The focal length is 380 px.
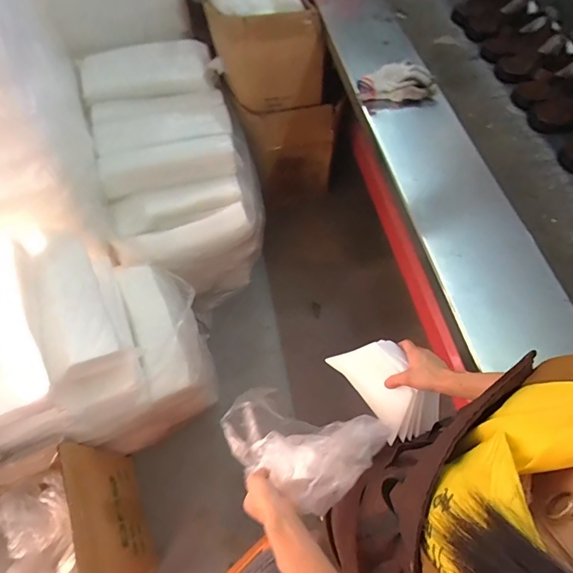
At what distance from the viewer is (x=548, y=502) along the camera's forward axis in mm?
232

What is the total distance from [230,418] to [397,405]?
0.938 ft

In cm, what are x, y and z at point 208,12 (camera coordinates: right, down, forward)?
(-26.4, -92.2, 129.6)

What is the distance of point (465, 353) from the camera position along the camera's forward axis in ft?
2.28

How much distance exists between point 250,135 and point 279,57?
29.2cm

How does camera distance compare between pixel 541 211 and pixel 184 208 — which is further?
pixel 184 208

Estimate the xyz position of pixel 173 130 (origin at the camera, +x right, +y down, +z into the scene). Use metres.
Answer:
(-0.389, -0.537, 1.322)

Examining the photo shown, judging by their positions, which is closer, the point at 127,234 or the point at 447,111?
the point at 447,111

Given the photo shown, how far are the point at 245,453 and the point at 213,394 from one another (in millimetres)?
666

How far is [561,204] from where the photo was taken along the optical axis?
0.86 meters

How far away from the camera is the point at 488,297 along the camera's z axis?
0.73 meters

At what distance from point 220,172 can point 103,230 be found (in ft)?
1.35

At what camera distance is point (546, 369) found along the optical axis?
29.9cm

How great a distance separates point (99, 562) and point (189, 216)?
0.97m

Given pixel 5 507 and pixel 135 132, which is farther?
pixel 135 132

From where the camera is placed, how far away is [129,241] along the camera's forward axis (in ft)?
4.07

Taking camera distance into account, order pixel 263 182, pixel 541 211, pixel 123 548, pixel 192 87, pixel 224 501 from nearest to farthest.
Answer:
1. pixel 541 211
2. pixel 123 548
3. pixel 224 501
4. pixel 192 87
5. pixel 263 182

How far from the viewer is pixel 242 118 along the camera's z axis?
4.785 feet

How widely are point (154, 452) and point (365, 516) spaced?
0.90m

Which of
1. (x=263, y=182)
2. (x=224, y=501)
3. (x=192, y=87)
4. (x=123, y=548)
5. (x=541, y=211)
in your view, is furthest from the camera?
(x=263, y=182)

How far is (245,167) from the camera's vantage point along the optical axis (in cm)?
136.2

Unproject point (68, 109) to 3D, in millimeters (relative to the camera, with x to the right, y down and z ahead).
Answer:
(-641, -520, 1131)

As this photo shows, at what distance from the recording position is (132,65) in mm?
1311
